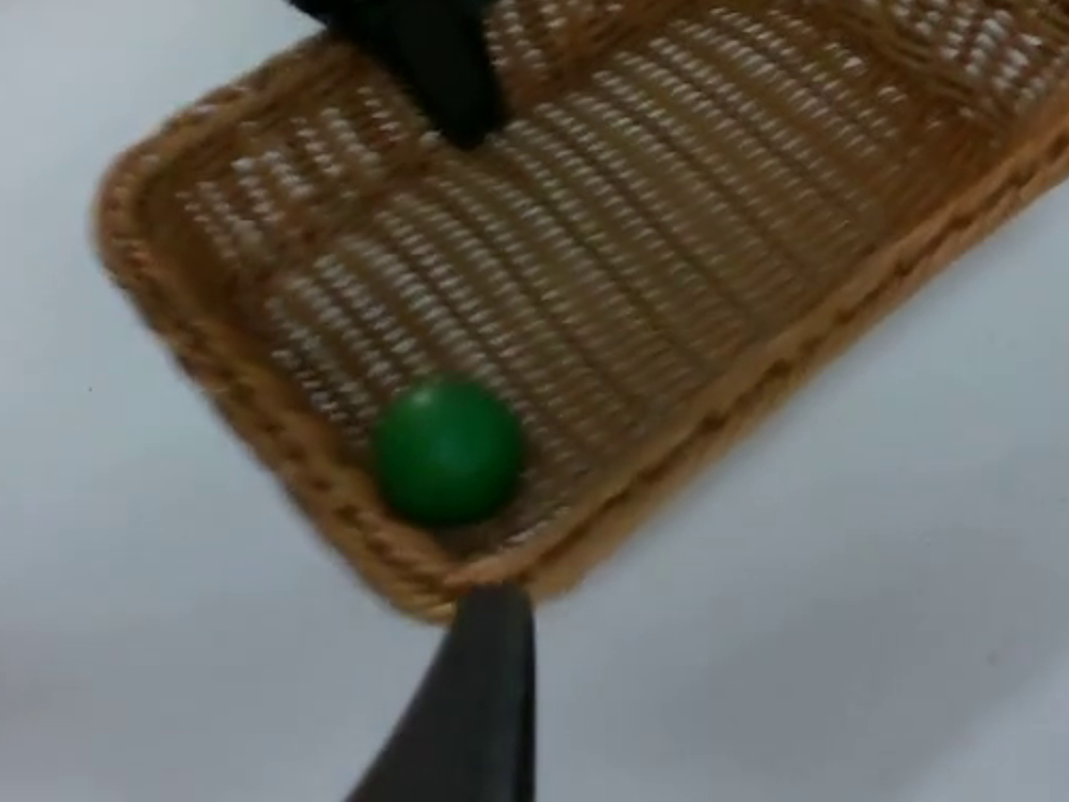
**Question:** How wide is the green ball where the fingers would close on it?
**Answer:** About 5.5 centimeters.

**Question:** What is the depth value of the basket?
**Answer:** About 43.0 centimeters.

